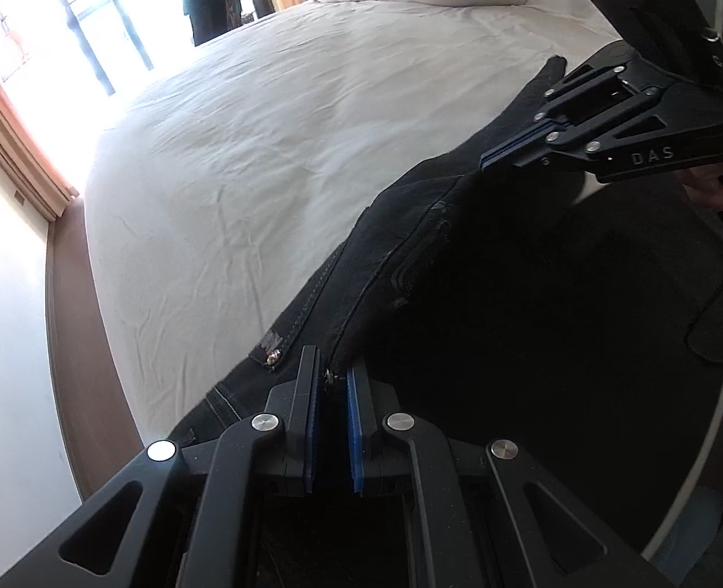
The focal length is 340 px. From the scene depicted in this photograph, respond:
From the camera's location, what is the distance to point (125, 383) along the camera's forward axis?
0.818 ft

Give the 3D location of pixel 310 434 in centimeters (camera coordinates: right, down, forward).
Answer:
(-1.2, 3.5, 7.9)

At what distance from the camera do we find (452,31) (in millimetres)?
610

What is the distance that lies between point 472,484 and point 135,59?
8.932ft

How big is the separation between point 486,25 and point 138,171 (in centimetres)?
88.8

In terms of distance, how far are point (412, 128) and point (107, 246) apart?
42.7 cm

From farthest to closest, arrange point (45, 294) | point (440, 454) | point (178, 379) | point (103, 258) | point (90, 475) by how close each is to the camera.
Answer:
1. point (45, 294)
2. point (90, 475)
3. point (103, 258)
4. point (178, 379)
5. point (440, 454)

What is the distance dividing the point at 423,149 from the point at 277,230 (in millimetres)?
188

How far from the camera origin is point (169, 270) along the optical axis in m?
0.311

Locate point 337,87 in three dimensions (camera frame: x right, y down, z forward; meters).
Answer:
(-0.034, -0.333, 0.475)

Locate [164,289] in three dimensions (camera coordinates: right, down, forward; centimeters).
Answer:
(-19.7, -0.2, 29.9)

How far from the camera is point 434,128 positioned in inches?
14.81

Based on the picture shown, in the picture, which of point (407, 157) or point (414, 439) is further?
point (407, 157)

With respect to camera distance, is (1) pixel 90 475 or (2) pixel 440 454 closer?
(2) pixel 440 454

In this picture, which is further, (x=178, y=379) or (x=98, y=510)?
(x=178, y=379)

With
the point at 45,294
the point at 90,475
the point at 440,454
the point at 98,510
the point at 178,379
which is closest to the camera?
the point at 98,510

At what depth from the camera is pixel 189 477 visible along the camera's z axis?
62mm

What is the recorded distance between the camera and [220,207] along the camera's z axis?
1.148 ft

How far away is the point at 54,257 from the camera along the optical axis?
1.253m

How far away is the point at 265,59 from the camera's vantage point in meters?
0.643

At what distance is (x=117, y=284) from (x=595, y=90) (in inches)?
18.17

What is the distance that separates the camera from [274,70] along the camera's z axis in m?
0.579
